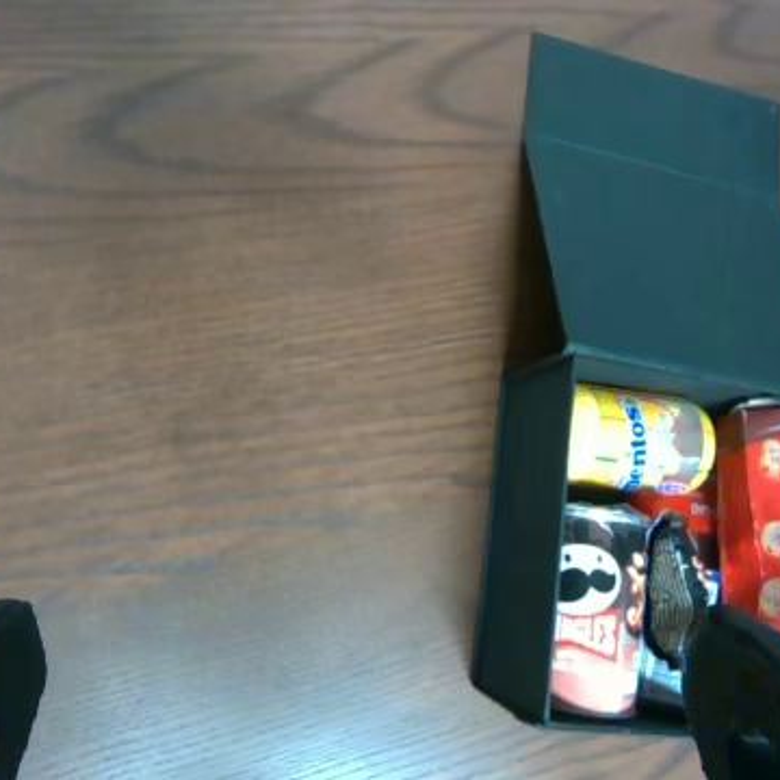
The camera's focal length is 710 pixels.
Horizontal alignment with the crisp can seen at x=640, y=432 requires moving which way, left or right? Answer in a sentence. From the hand's current position, the crisp can seen at x=640, y=432 is to the right.
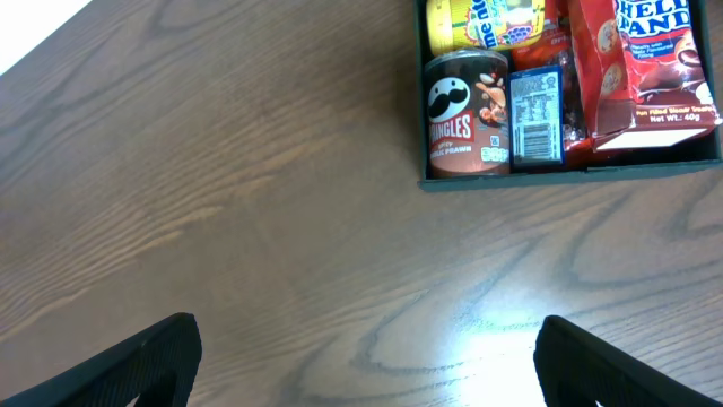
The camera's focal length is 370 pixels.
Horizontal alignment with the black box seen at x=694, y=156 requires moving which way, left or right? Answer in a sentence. From the hand's current position, the black box seen at x=694, y=156 is to the right.
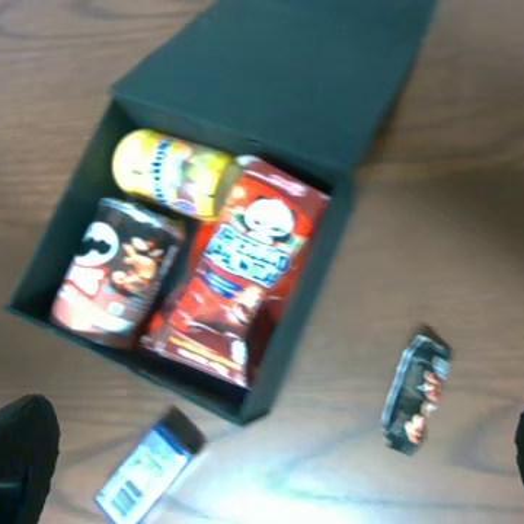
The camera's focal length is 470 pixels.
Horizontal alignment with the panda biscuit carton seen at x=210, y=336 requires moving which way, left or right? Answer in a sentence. From the hand's current position, the panda biscuit carton seen at x=210, y=336 is to the left.
